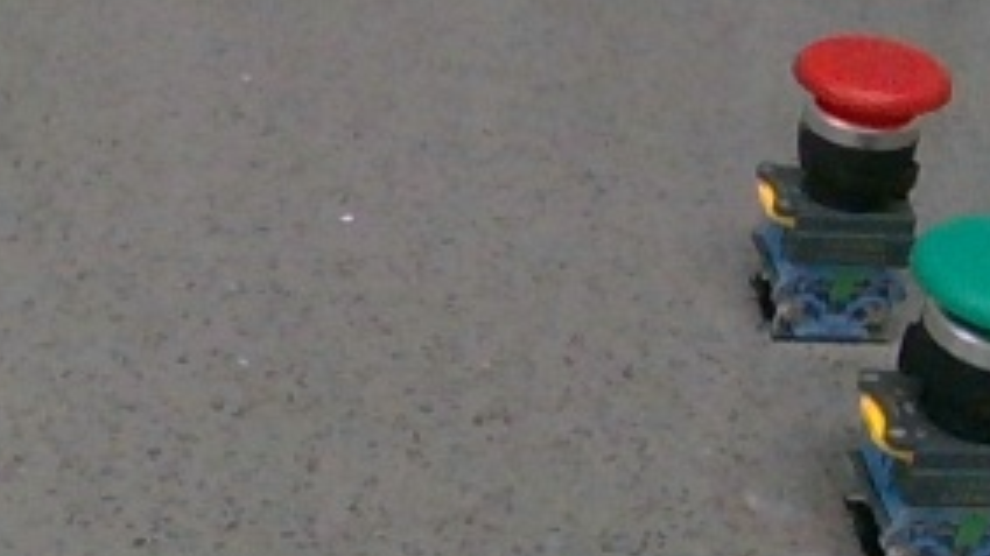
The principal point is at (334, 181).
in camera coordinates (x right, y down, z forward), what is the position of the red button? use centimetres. [13.1, -2.4, 34.1]
